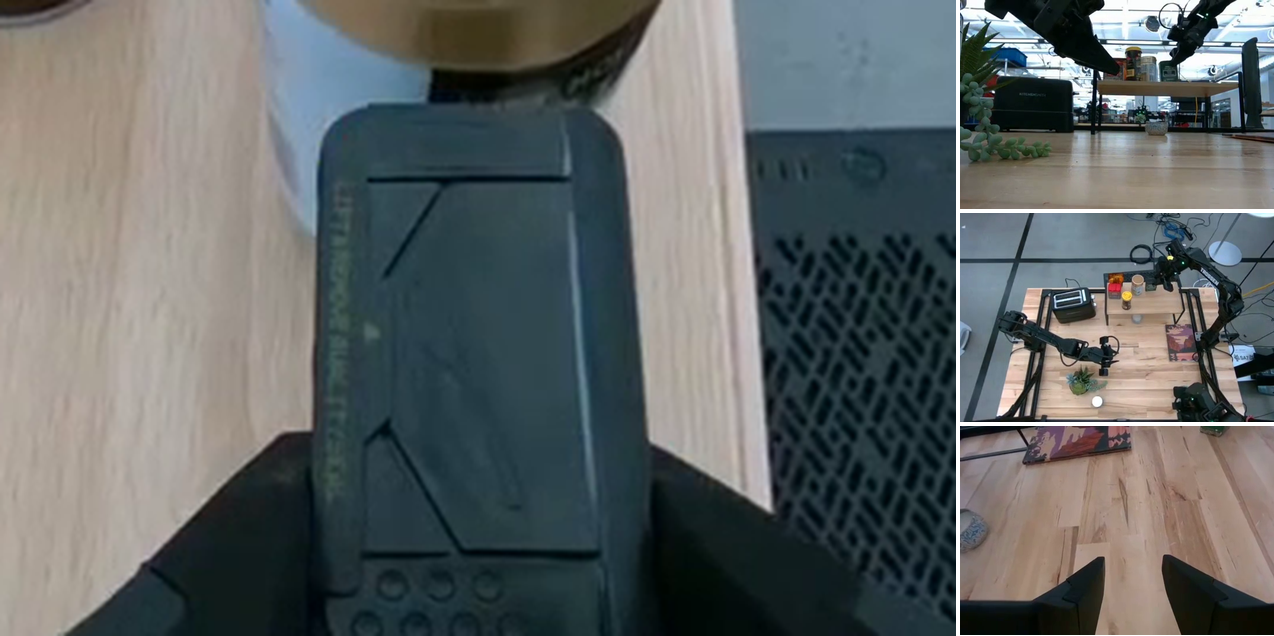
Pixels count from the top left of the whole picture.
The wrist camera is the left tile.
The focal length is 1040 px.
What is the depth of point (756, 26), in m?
1.301
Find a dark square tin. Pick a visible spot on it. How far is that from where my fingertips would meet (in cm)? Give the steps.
Where the fingertips would meet: at (472, 484), depth ~ 10.9 cm
Dark square tin: at (472, 365), depth ~ 9.4 cm
Ahead = object depth - fingertip depth = 9.4 - 10.9 = -1.5 cm
Right of the fingertips ~ -0.2 cm
Down from the fingertips ~ -1.3 cm
Straight-line distance = sqrt(ahead**2 + right**2 + down**2) = sqrt((-1.5)**2 + (-0.2)**2 + (-1.3)**2) = 2.0 cm
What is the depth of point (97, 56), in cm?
22.1
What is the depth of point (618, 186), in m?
0.103
